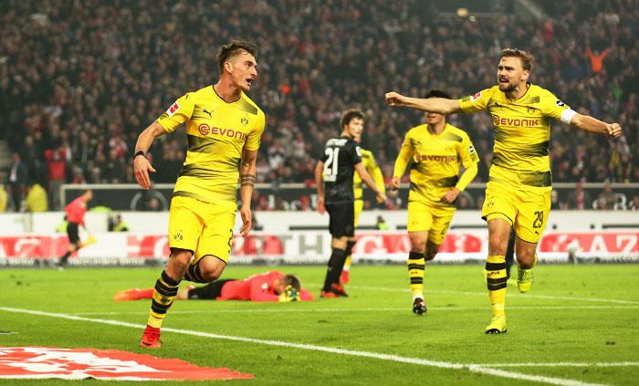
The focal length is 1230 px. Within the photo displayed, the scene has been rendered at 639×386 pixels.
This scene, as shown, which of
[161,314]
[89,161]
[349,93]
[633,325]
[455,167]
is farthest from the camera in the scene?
[349,93]

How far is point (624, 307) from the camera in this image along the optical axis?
14.6 m

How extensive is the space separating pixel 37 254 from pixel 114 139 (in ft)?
17.8

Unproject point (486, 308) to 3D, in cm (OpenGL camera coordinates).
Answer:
(198, -138, -1463)

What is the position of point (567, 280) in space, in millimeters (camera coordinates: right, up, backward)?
(4526, -1600, -22484)

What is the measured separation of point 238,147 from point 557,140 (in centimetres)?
2941

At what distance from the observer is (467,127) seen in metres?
38.6

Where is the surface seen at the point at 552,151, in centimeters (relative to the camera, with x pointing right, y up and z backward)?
(719, 129, -3797)

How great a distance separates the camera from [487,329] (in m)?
11.1

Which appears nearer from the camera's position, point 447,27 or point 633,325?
point 633,325

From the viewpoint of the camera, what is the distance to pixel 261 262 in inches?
1203

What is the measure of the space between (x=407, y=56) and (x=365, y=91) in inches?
126

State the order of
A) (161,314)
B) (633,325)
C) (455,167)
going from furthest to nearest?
(455,167), (633,325), (161,314)

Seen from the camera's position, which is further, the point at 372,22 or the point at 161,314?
the point at 372,22

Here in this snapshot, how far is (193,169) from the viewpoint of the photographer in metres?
10.2

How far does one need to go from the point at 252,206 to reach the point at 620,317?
66.5ft

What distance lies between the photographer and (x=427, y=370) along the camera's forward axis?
8242 millimetres

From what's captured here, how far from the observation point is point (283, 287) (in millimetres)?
16422

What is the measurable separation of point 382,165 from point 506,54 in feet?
80.6

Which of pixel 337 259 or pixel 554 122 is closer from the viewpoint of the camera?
pixel 337 259

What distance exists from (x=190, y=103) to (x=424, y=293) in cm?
907

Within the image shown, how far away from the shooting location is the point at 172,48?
39531 mm

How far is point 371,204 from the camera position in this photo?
34.1 metres
